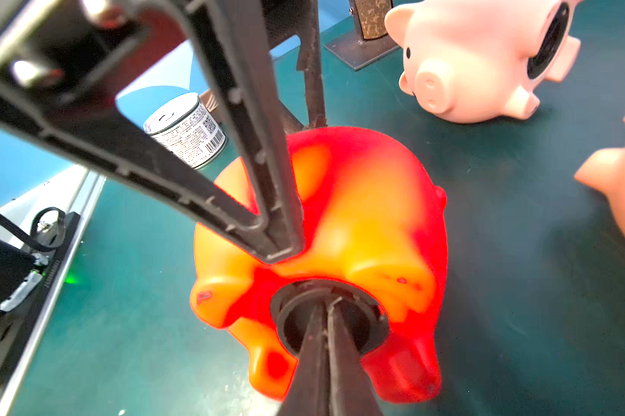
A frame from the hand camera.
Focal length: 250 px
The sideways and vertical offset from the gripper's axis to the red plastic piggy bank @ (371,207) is 0.6 inches right and 1.7 inches up.
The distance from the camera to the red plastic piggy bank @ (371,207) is 3.2 inches.
